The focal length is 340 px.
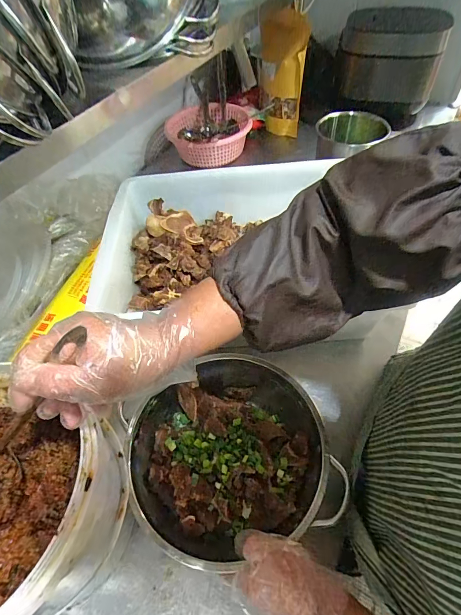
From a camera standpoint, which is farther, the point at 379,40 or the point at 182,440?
the point at 379,40

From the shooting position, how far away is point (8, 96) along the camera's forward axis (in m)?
0.41

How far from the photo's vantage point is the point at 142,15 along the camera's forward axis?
1.967ft

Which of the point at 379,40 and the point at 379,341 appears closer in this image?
the point at 379,341

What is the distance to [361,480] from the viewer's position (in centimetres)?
41.4

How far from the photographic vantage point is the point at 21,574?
1.165 feet

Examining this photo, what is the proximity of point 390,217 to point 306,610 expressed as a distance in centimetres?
36.4

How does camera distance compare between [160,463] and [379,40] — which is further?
[379,40]

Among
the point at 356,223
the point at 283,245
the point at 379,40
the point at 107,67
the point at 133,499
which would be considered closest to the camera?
the point at 356,223

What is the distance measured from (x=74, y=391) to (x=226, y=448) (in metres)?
0.28

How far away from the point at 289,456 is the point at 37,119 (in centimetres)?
54.8

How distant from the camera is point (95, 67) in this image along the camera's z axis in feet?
2.00

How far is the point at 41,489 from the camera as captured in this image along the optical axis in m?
0.41

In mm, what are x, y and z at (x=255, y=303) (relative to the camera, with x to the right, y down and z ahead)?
(21, -3, 290)

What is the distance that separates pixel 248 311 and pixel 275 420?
1.000ft

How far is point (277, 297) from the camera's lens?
0.29 m

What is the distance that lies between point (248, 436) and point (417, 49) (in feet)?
3.65

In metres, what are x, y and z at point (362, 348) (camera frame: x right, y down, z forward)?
(0.240, 0.075, 0.622)

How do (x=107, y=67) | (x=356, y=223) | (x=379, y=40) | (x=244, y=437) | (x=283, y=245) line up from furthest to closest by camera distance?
(x=379, y=40)
(x=107, y=67)
(x=244, y=437)
(x=283, y=245)
(x=356, y=223)

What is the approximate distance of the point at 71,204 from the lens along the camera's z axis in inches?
29.57

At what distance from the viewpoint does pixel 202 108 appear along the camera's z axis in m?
1.10

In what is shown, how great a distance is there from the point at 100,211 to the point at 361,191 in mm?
668

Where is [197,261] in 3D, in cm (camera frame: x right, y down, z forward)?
(-6.5, -9.1, 67.6)
